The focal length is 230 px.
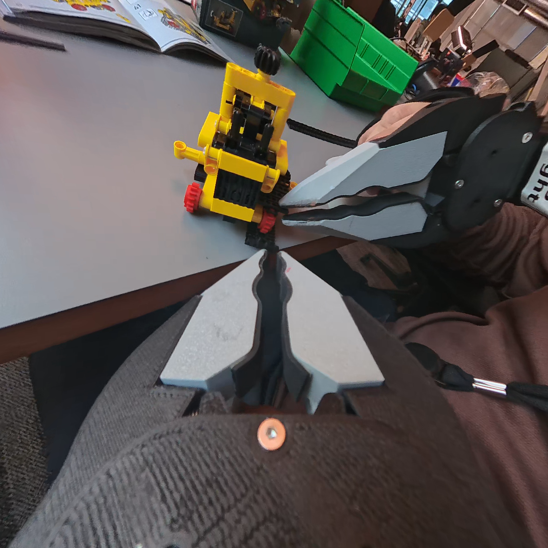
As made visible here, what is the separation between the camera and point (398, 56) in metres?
0.492

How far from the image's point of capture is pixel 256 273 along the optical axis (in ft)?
0.356

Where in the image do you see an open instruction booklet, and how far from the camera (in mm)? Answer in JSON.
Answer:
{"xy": [118, 20], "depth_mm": 211}

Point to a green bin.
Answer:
(356,59)

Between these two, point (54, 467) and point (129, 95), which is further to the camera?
point (54, 467)

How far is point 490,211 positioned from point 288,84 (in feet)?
1.202

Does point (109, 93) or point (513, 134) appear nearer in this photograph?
point (513, 134)

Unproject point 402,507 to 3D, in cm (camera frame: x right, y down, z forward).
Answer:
(2.3, 4.1, 4.1)

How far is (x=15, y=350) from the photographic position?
3.66 inches

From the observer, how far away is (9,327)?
0.274 feet

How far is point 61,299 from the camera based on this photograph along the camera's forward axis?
93 millimetres

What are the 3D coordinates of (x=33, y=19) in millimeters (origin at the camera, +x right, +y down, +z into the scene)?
(-187, -197, 178)

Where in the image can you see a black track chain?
[268,234]

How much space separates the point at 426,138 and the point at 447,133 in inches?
0.50

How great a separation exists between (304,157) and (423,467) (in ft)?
0.893

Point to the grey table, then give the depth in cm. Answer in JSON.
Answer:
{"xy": [89, 177], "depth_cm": 12.9}

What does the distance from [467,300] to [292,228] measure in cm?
31.9

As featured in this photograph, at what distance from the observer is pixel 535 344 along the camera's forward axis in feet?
0.528

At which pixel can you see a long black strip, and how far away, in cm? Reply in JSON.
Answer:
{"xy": [320, 133], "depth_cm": 30.7}

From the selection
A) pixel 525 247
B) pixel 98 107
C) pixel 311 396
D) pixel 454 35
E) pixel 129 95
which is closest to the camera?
pixel 311 396

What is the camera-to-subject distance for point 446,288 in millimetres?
347

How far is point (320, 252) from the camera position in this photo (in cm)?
21.2
